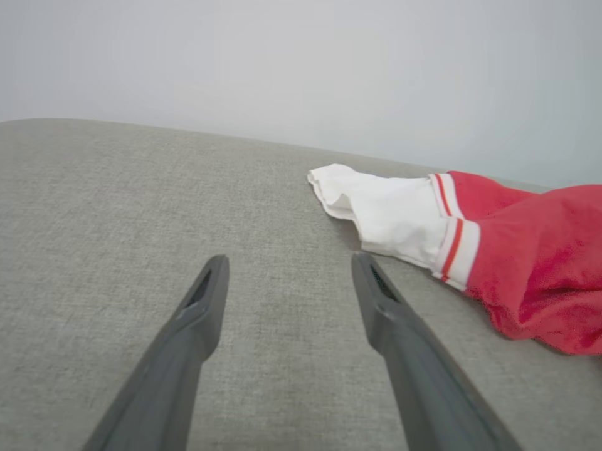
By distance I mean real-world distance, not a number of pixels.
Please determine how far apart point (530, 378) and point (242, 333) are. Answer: About 5.7 inches.
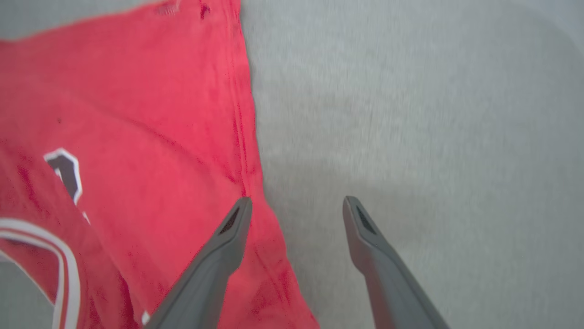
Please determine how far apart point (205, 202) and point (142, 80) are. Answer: About 5.0 inches.
